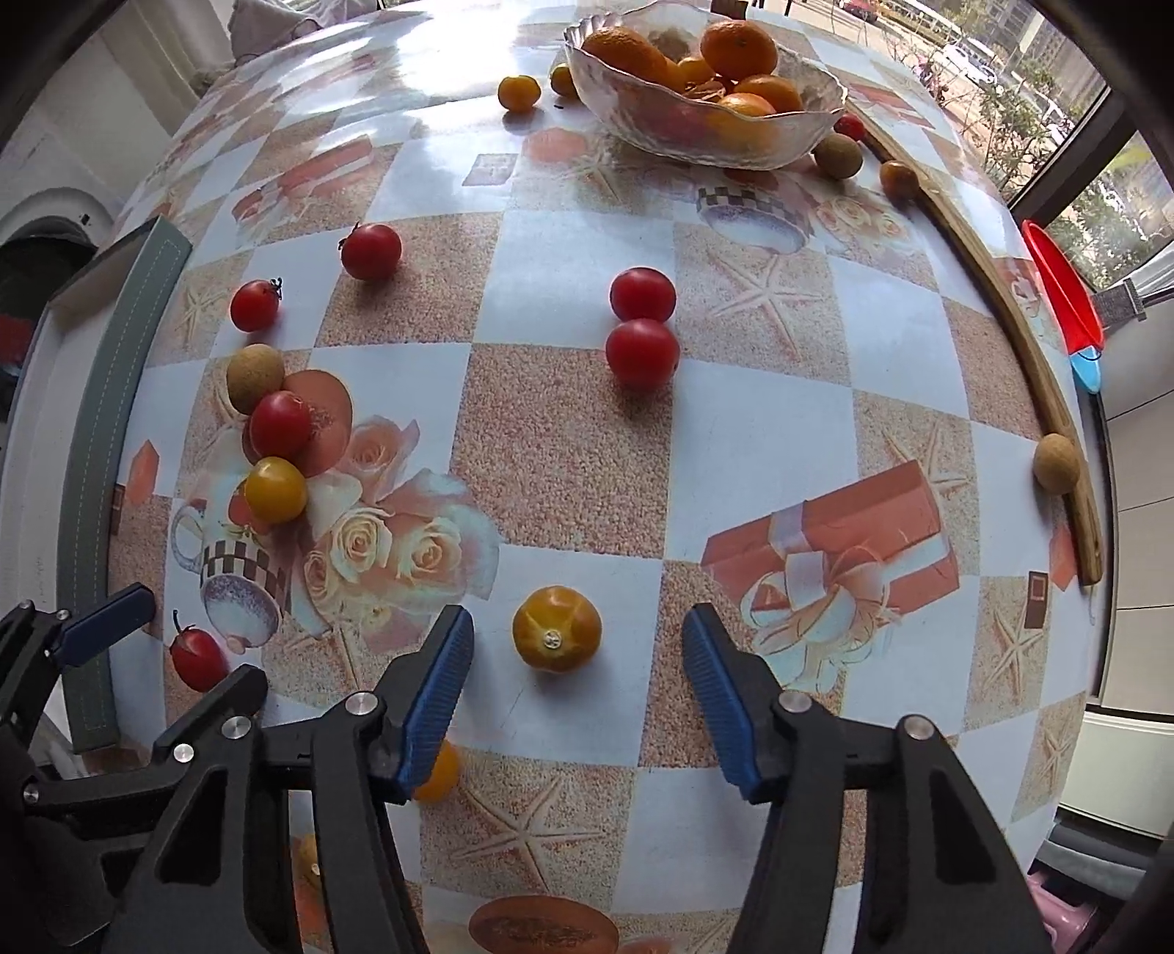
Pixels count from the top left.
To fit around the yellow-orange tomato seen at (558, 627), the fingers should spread 2 cm.
